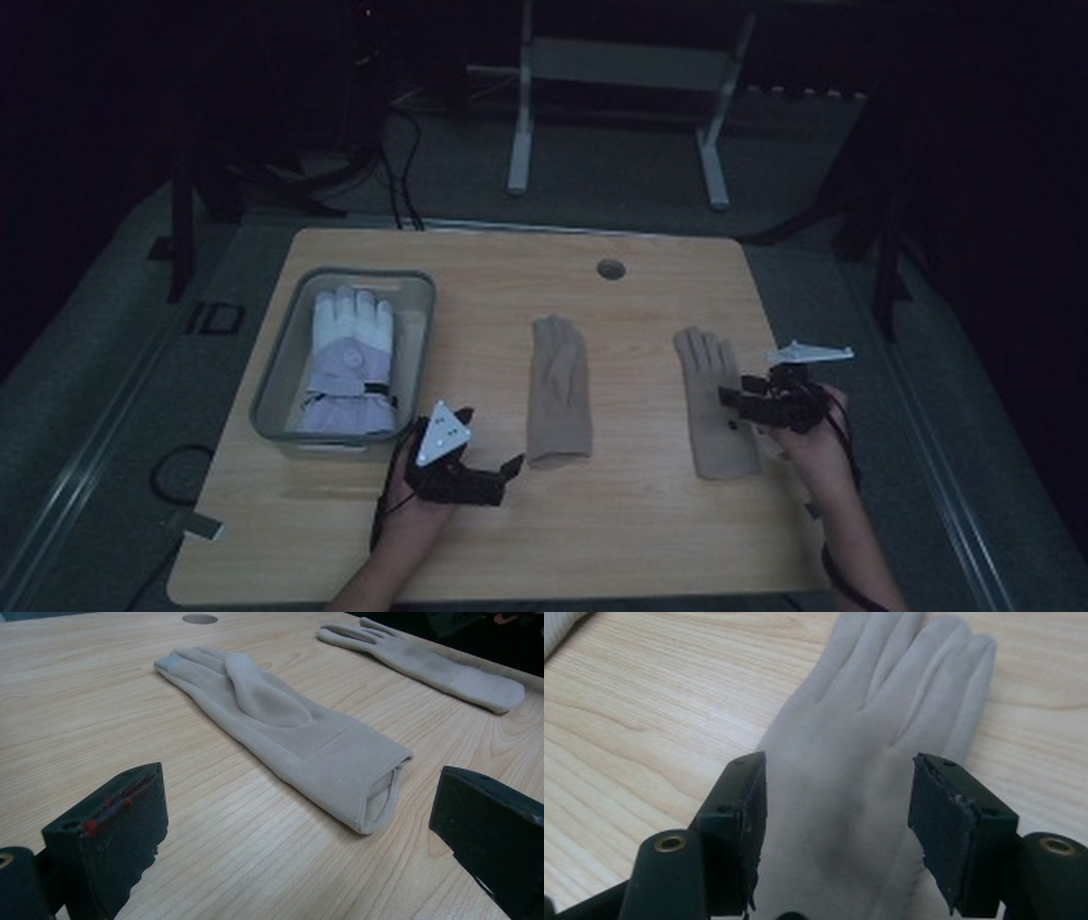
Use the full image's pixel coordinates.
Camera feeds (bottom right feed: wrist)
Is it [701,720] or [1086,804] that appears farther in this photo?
[701,720]

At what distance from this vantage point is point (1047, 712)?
167mm

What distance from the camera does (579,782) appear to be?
0.168 meters

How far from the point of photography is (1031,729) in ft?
0.536

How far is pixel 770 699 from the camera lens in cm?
18.2

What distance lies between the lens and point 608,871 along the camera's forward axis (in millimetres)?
147

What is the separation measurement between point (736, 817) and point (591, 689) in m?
0.173

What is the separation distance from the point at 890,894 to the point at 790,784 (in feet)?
0.189

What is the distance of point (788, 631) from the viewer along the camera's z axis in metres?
0.203

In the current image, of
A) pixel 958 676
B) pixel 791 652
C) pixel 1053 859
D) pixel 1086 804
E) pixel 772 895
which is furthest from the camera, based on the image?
pixel 791 652

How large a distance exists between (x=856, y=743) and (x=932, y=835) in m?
0.074

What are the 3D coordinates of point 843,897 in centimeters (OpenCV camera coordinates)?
(0.9, 4.3, 11.9)

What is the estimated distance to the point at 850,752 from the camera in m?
0.154

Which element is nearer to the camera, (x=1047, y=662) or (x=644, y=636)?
(x=1047, y=662)

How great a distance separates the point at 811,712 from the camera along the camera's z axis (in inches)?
6.57

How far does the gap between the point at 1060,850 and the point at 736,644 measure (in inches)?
7.15

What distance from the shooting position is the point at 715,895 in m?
0.075

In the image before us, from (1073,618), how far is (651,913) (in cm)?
23.3

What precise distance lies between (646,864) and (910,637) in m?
0.169

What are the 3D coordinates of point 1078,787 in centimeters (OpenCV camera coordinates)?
(10.7, 0.9, 15.0)

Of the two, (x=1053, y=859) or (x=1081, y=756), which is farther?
(x=1081, y=756)

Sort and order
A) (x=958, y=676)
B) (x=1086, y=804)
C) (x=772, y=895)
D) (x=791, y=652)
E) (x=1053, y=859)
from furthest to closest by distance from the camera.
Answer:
(x=791, y=652)
(x=958, y=676)
(x=1086, y=804)
(x=772, y=895)
(x=1053, y=859)

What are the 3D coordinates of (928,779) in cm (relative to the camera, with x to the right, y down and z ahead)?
(2.8, 0.3, 9.1)
